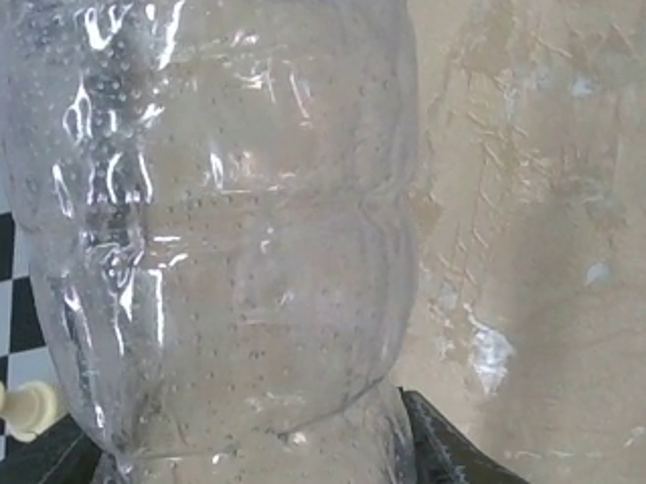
i need the depth for the bottle at 203,191
Answer: 85 mm
i need the depth for point 181,466
Answer: 89 mm
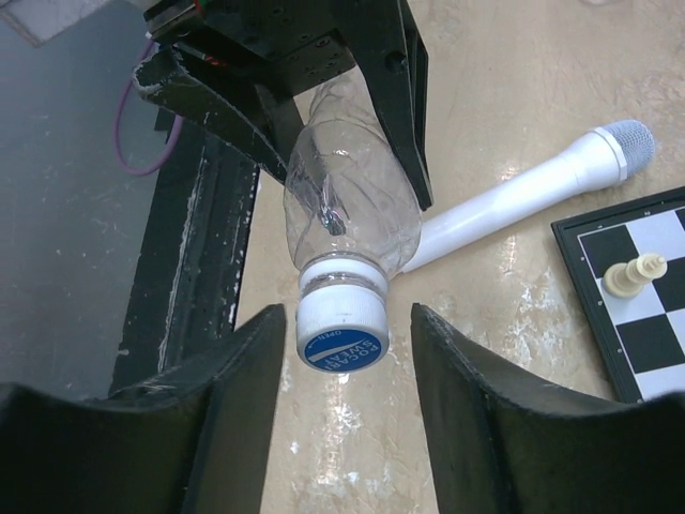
i need the depth for the white microphone at 535,187
Answer: 325 mm
i need the depth for point 150,159
Answer: 444 mm
